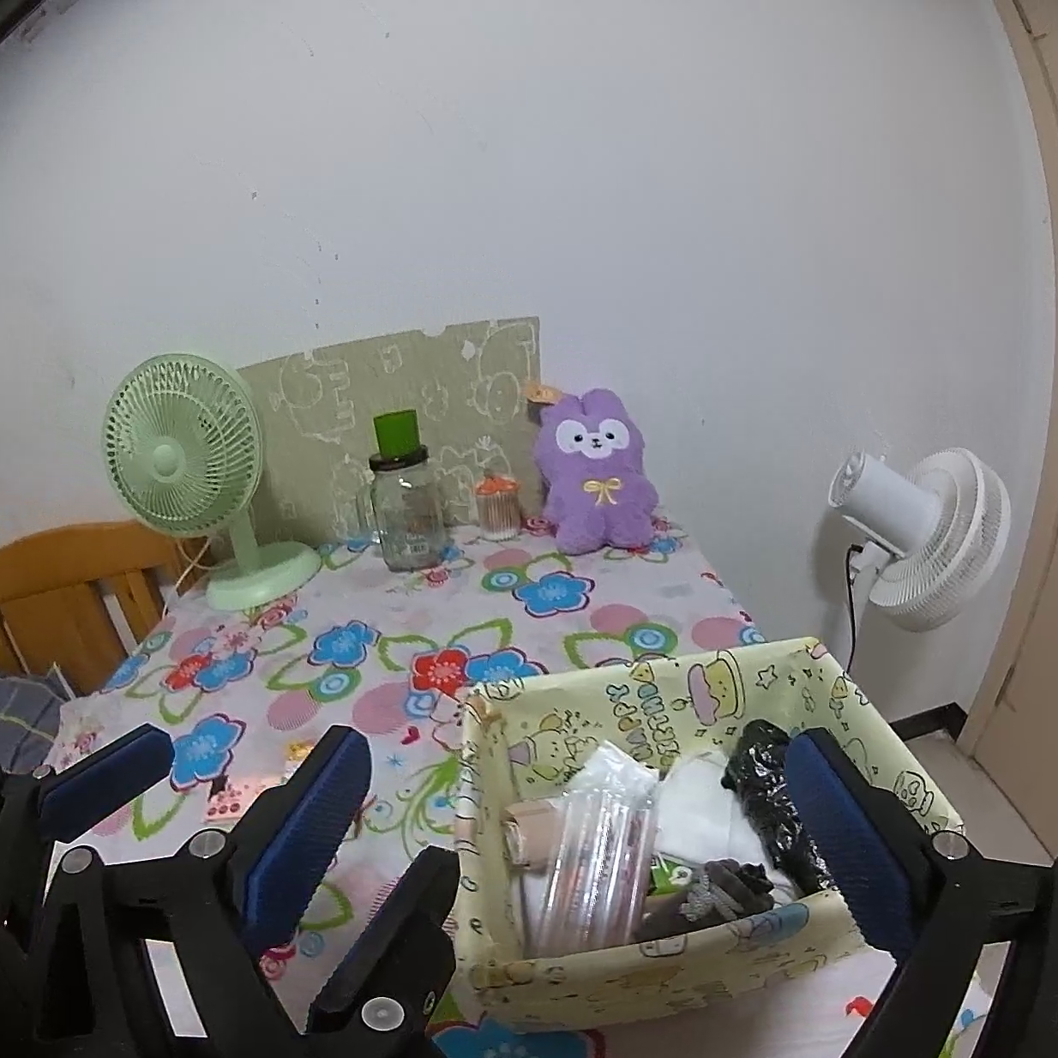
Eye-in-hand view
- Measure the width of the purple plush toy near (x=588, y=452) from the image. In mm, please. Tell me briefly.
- Maybe 120 mm.
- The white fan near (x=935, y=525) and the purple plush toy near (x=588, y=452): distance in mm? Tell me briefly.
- roughly 494 mm
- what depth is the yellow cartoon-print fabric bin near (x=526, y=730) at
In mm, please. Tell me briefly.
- The yellow cartoon-print fabric bin near (x=526, y=730) sits about 272 mm away.
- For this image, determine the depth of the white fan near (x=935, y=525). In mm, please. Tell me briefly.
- About 613 mm.
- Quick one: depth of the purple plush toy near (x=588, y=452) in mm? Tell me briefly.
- It's 620 mm away.
